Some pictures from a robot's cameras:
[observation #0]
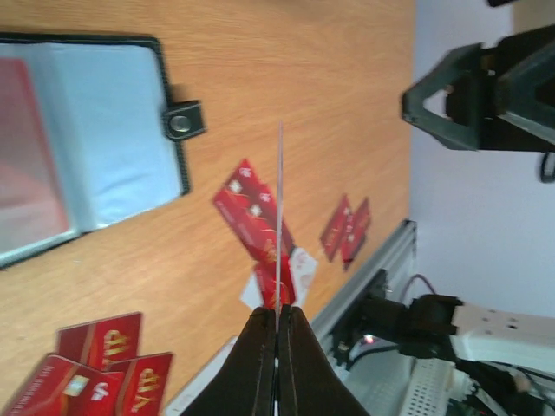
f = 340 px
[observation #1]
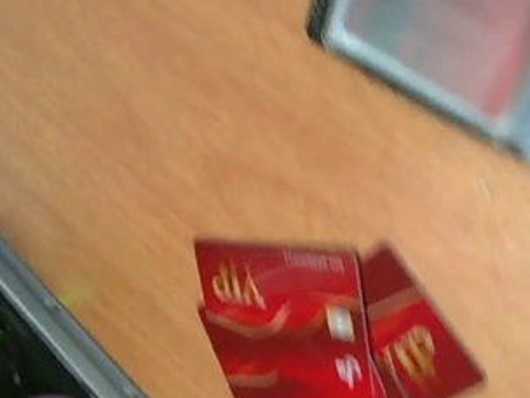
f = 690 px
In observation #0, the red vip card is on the left.
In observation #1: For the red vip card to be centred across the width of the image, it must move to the left.
